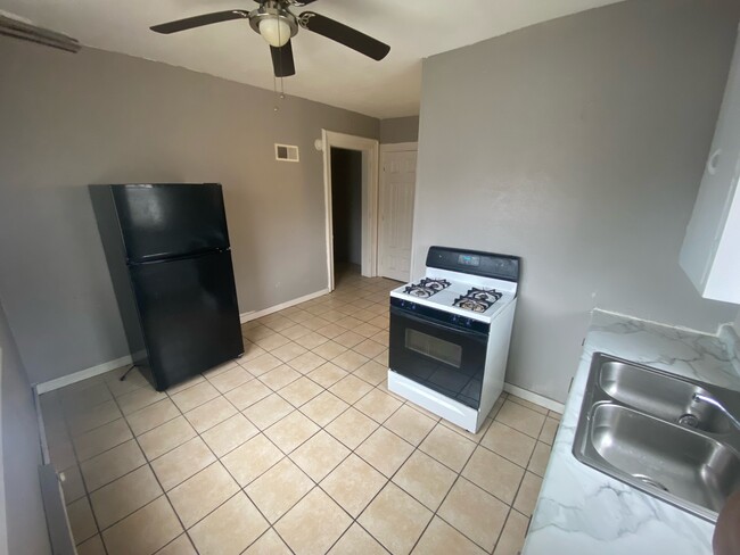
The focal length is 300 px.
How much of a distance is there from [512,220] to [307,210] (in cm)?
247

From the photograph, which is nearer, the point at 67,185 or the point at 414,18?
the point at 414,18

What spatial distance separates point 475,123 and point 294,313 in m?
2.73

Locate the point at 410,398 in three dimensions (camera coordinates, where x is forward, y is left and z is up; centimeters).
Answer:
(217, -29, -87)

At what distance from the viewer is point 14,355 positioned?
1830mm

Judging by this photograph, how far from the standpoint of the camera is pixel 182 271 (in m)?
2.16

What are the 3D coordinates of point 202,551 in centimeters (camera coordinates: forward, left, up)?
(131, 73, -118)

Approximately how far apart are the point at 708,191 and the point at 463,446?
1.66m

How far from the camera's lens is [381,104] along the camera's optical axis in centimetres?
353

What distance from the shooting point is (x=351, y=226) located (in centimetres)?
568

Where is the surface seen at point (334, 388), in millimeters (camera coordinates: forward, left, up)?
(2334, 277, -856)

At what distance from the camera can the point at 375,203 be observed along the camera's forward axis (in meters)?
4.59

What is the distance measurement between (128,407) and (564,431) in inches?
103

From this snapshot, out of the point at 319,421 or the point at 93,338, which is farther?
the point at 93,338

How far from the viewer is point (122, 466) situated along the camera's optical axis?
168 cm

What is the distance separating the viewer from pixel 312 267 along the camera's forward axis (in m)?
4.01

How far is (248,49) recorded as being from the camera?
6.94ft

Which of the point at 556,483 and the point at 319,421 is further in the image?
the point at 319,421

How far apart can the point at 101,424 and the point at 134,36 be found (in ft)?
8.26

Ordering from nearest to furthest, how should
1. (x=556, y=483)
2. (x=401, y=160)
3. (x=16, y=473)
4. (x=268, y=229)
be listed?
(x=556, y=483)
(x=16, y=473)
(x=268, y=229)
(x=401, y=160)

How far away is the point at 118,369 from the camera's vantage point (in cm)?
253

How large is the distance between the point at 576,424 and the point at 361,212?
4393mm

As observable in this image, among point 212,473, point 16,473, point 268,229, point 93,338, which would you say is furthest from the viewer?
point 268,229
